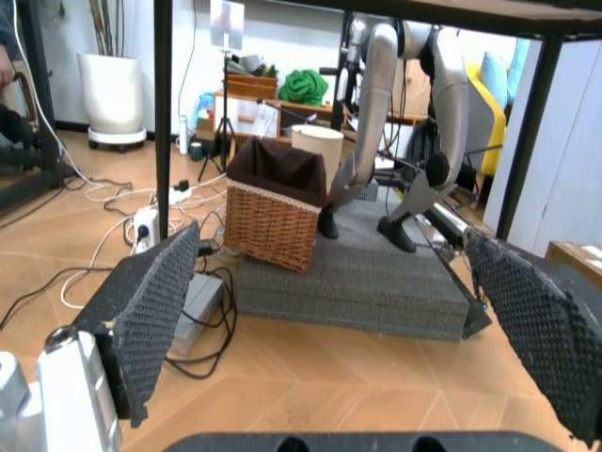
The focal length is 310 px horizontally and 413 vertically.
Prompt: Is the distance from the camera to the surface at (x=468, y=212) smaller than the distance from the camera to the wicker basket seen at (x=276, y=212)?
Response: No.

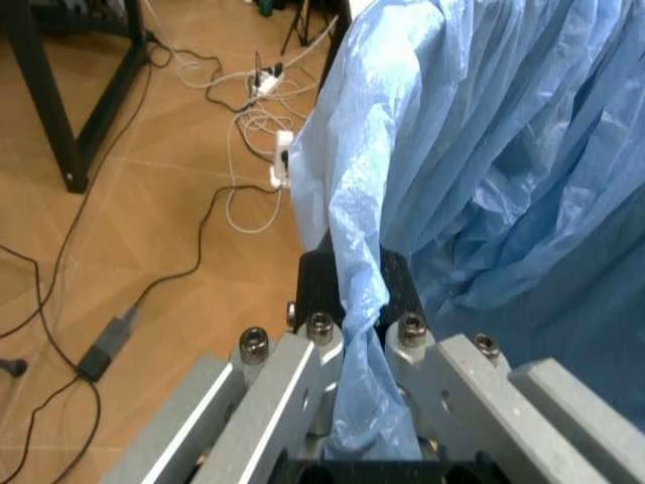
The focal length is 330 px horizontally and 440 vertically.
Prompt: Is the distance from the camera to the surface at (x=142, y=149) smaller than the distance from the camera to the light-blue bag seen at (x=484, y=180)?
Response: No.

